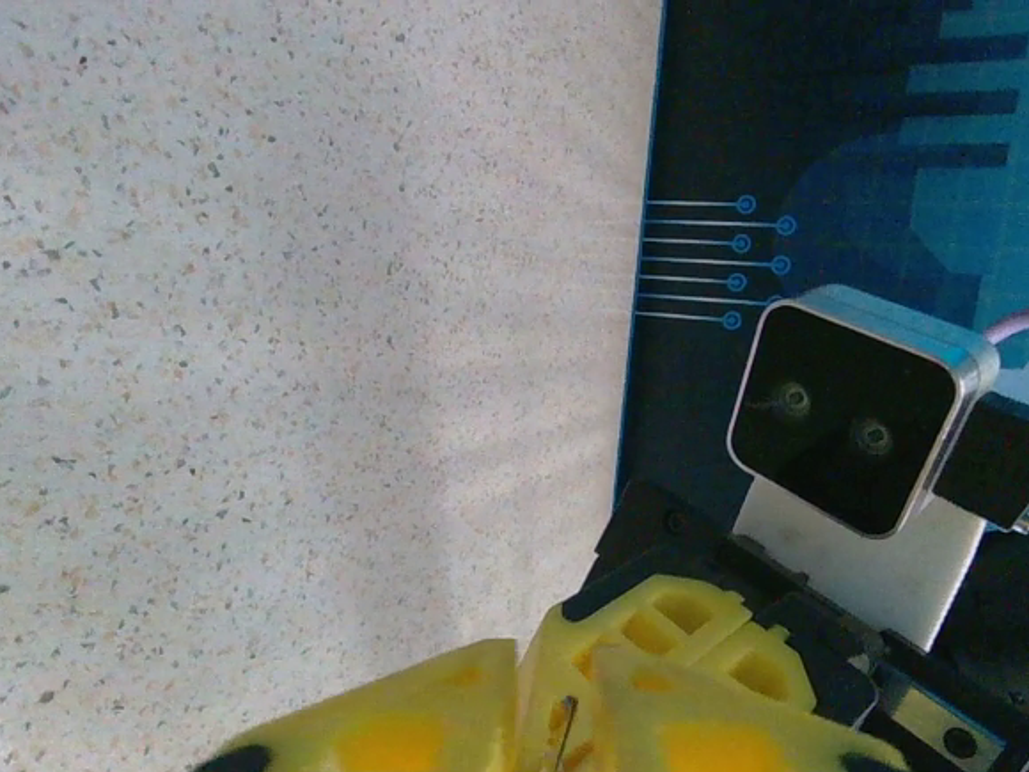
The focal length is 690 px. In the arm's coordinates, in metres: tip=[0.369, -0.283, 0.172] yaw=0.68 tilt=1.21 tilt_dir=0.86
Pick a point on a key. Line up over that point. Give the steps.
Key: at (557, 755)
Spot straight below the gripper: left of the picture
Offset right in the picture: about 0.005 m
Offset up in the picture: about -0.017 m
Picture right, in the arm's axes = (cos(yaw), sin(yaw)) = (cos(0.68), sin(0.68)) = (0.778, 0.629)
Picture up, in the arm's axes = (-sin(yaw), cos(yaw)) = (-0.629, 0.778)
Move = offset right * picture right + offset up * picture up = 0.005 * (0.778, 0.629) + (-0.017) * (-0.629, 0.778) = (0.015, -0.010) m
Target = tip + move = (0.369, -0.283) + (0.015, -0.010) = (0.384, -0.293) m
Distance to move = sqrt(0.015^2 + (-0.010)^2) = 0.018 m
Lined up before moving (within 0.02 m)? 0.018 < 0.02, so yes
